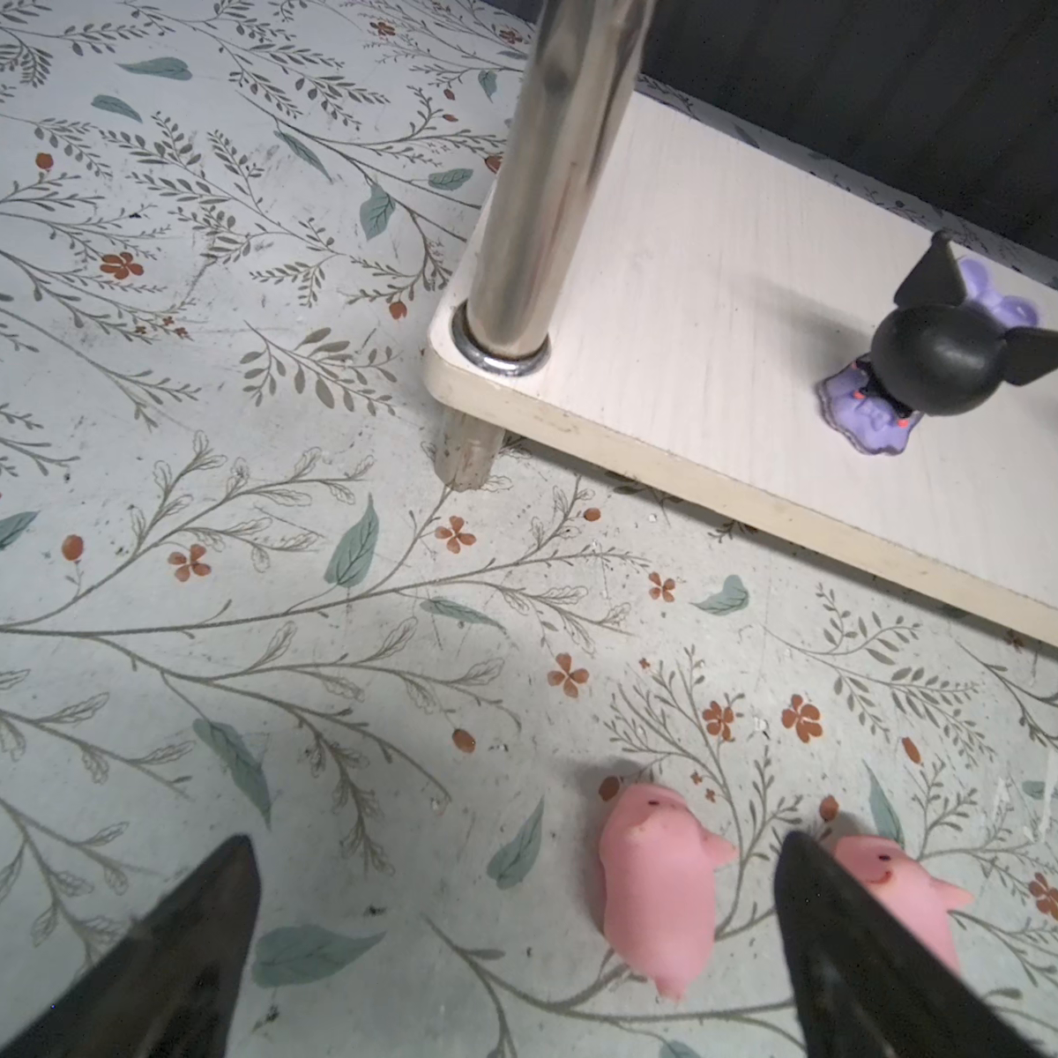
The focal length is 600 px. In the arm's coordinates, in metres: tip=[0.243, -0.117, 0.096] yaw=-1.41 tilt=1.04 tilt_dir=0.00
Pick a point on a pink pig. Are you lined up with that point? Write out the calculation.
Pink pig: at (659, 850)
Spot straight below the gripper: (427, 895)
Gap right in the picture ≈ 0.059 m
Gap up in the picture ≈ 0.010 m
Picture right, in the arm's axes = (cos(yaw), sin(yaw)) = (cos(-1.41), sin(-1.41)) = (0.160, -0.987)
Picture up, in the arm's axes = (-sin(yaw), cos(yaw)) = (0.987, 0.160)
Move = gap right × picture right + gap up × picture up = 0.059 × (0.160, -0.987) + 0.010 × (0.987, 0.160) = (0.019, -0.057) m
Target = tip + move = (0.243, -0.117) + (0.019, -0.057) = (0.262, -0.174) m
Length of the move = √(0.019² + (-0.057)²) = 0.060 m
Lined up (within 0.02 m)? 0.060 ≥ 0.02, so no
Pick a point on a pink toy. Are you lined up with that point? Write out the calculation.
Pink toy: at (917, 897)
Spot straight below the gripper: (427, 895)
Gap right in the picture ≈ 0.142 m
Gap up in the picture ≈ -0.002 m
Picture right, in the arm's axes = (cos(yaw), sin(yaw)) = (cos(-1.41), sin(-1.41)) = (0.160, -0.987)
Picture up, in the arm's axes = (-sin(yaw), cos(yaw)) = (0.987, 0.160)
Move = gap right × picture right + gap up × picture up = 0.142 × (0.160, -0.987) + (-0.002) × (0.987, 0.160) = (0.021, -0.140) m
Target = tip + move = (0.243, -0.117) + (0.021, -0.140) = (0.264, -0.257) m
Length of the move = √(0.021² + (-0.140)²) = 0.142 m
Lined up (within 0.02 m)? 0.142 ≥ 0.02, so no
